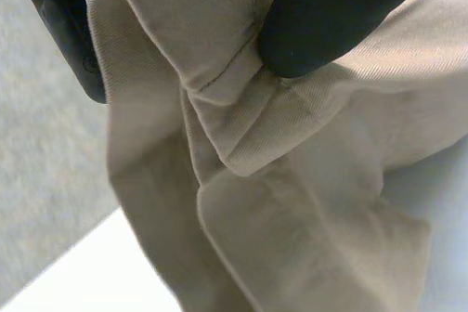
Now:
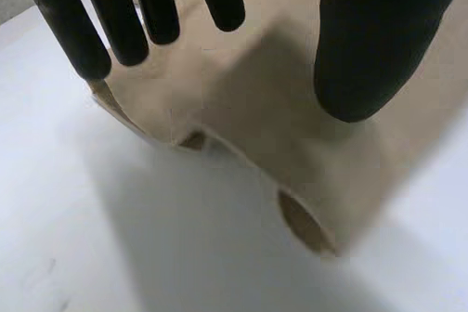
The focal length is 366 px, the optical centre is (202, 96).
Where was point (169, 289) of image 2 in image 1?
out of view
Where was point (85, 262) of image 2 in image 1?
out of view
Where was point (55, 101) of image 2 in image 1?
out of view
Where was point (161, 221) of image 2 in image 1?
out of view
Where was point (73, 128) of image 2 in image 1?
out of view
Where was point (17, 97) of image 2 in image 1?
out of view
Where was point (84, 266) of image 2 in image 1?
out of view
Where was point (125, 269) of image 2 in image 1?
out of view
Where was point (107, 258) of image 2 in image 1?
out of view
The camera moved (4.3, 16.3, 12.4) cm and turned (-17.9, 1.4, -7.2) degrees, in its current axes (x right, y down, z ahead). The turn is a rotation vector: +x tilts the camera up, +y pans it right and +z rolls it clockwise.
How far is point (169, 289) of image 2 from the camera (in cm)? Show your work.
Match in image 1: out of view, so can't triangulate
Depth ≈ 14.3 cm
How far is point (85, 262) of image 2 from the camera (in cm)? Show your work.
Match in image 1: out of view, so can't triangulate
Depth ≈ 16.7 cm
